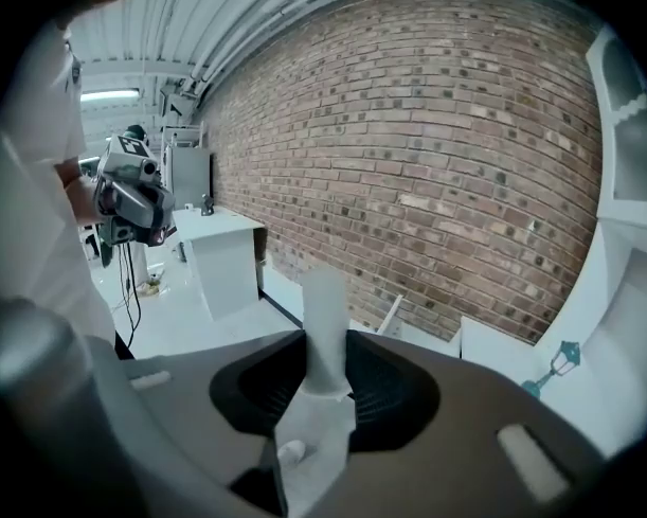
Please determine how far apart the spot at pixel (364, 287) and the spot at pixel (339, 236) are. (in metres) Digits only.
0.312
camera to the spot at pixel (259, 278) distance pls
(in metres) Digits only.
1.480
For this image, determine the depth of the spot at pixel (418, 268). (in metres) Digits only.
0.641
